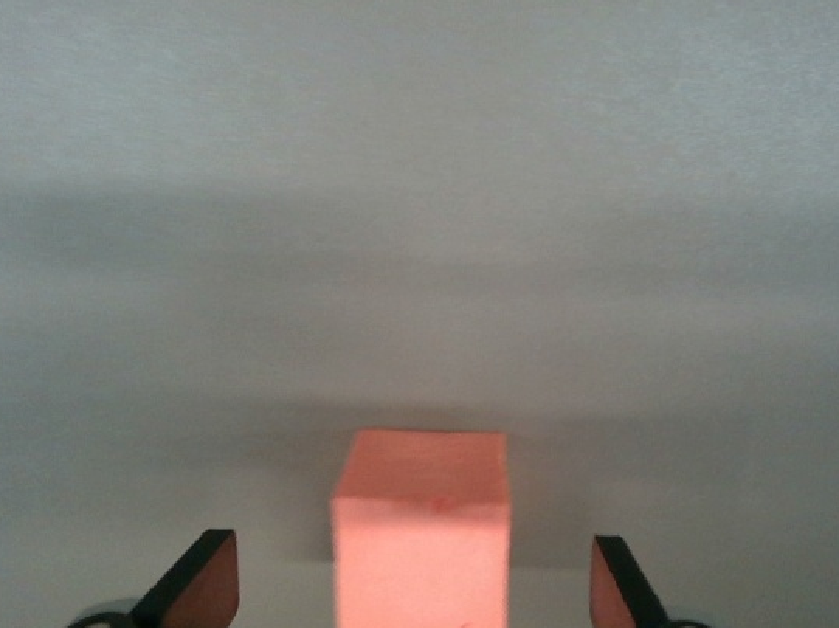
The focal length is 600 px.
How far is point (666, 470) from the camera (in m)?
0.259
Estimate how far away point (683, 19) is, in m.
0.210
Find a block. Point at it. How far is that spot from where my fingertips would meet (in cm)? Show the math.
Where the fingertips would meet: pixel (415, 568), depth: about 16.4 cm
Block: pixel (422, 496), depth: about 20.6 cm
Ahead = object depth - fingertip depth = 20.6 - 16.4 = 4.2 cm
Right of the fingertips: about 0.0 cm
Down from the fingertips: about -0.9 cm
Total distance = sqrt(ahead^2 + right^2 + down^2) = sqrt(4.2^2 + 0.0^2 + (-0.9)^2) = 4.3 cm
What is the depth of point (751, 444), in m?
0.256
